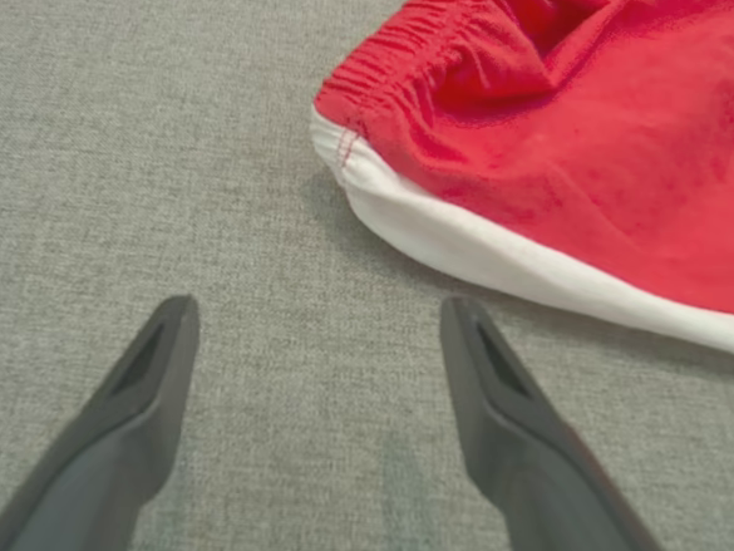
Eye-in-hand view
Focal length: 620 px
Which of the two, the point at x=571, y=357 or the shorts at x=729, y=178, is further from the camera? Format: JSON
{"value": "shorts at x=729, y=178"}
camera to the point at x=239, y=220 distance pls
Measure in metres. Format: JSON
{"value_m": 0.159}
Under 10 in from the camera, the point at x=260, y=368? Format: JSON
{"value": true}
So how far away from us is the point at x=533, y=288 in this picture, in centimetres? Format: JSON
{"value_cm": 15.2}
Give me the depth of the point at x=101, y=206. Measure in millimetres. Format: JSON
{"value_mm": 154}
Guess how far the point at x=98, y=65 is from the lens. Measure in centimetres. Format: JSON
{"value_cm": 18.9}
